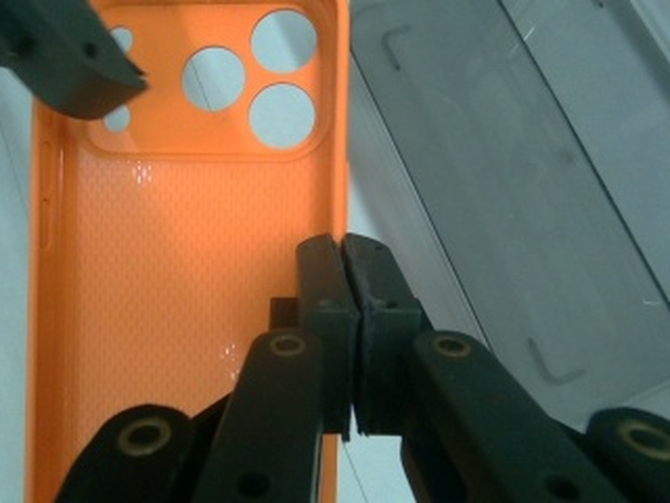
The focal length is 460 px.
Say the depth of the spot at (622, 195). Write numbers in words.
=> two hundred thirty-six millimetres
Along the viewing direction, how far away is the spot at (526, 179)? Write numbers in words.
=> two hundred twenty-nine millimetres
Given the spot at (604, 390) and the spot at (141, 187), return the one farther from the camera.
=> the spot at (604, 390)
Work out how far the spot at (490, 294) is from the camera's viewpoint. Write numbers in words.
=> two hundred twelve millimetres
